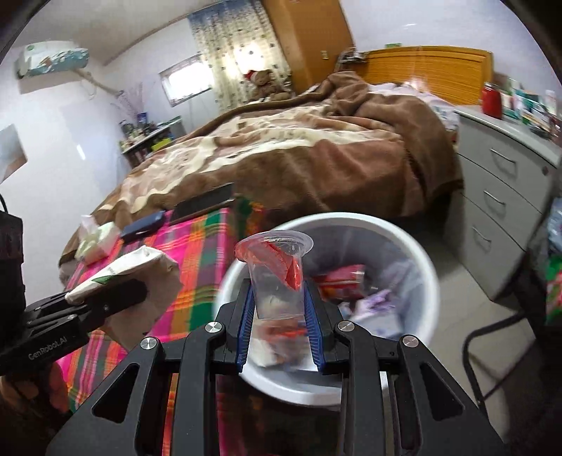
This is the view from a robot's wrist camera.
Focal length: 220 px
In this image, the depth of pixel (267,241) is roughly 10.9 cm.
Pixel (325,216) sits 29.7 cm from the camera.
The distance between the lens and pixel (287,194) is 59.4 cm.
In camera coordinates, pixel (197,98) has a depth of 215.6 cm.
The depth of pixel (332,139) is 62.4 cm.
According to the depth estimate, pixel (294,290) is 10.3 cm from the camera.
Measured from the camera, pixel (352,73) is 116.4 cm away.
